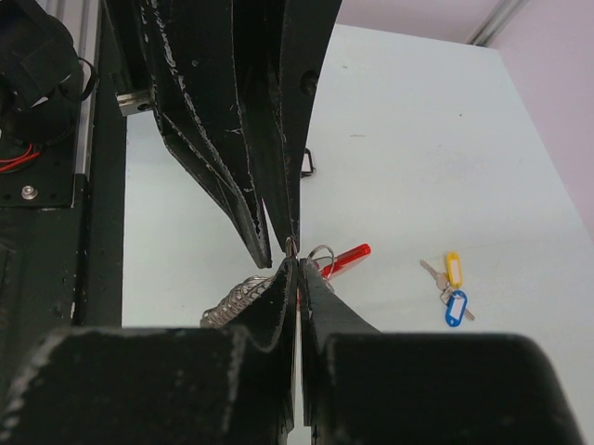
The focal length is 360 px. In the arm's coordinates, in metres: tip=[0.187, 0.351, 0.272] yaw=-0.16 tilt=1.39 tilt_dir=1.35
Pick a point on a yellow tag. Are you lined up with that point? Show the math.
Yellow tag: pixel (455, 266)
Spot straight below the gripper: (229, 356)
Offset right in the image: about 0.285 m
Offset up in the image: about 0.122 m
Image right, in the arm's axes = (cos(yaw), sin(yaw)) = (cos(-0.16), sin(-0.16)) = (0.987, -0.159)
Image up, in the arm's axes = (-sin(yaw), cos(yaw)) = (0.159, 0.987)
Move = offset right * image right + offset up * image up = 0.285 * (0.987, -0.159) + 0.122 * (0.159, 0.987) = (0.301, 0.075) m
Goal = tip + move = (0.187, 0.351) + (0.301, 0.075) = (0.488, 0.426) m
Distance to move = sqrt(0.301^2 + 0.075^2) = 0.310 m
Lined up (within 0.02 m)? 0.310 >= 0.02, so no
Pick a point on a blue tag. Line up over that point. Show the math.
Blue tag: pixel (457, 303)
Spot straight below the gripper: (229, 356)
Offset right in the image: about 0.279 m
Offset up in the image: about 0.071 m
Image right, in the arm's axes = (cos(yaw), sin(yaw)) = (cos(-0.16), sin(-0.16)) = (0.987, -0.159)
Image up, in the arm's axes = (-sin(yaw), cos(yaw)) = (0.159, 0.987)
Move = offset right * image right + offset up * image up = 0.279 * (0.987, -0.159) + 0.071 * (0.159, 0.987) = (0.287, 0.026) m
Goal = tip + move = (0.187, 0.351) + (0.287, 0.026) = (0.474, 0.377) m
Distance to move = sqrt(0.287^2 + 0.026^2) = 0.288 m
Lined up to begin with (within 0.02 m)? 0.288 >= 0.02, so no
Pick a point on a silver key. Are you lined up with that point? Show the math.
Silver key: pixel (442, 282)
Spot straight below the gripper: (229, 356)
Offset right in the image: about 0.266 m
Offset up in the image: about 0.101 m
Image right, in the arm's axes = (cos(yaw), sin(yaw)) = (cos(-0.16), sin(-0.16)) = (0.987, -0.159)
Image up, in the arm's axes = (-sin(yaw), cos(yaw)) = (0.159, 0.987)
Move = offset right * image right + offset up * image up = 0.266 * (0.987, -0.159) + 0.101 * (0.159, 0.987) = (0.279, 0.057) m
Goal = tip + move = (0.187, 0.351) + (0.279, 0.057) = (0.466, 0.408) m
Distance to move = sqrt(0.279^2 + 0.057^2) = 0.285 m
Lined up (within 0.02 m)? 0.285 >= 0.02, so no
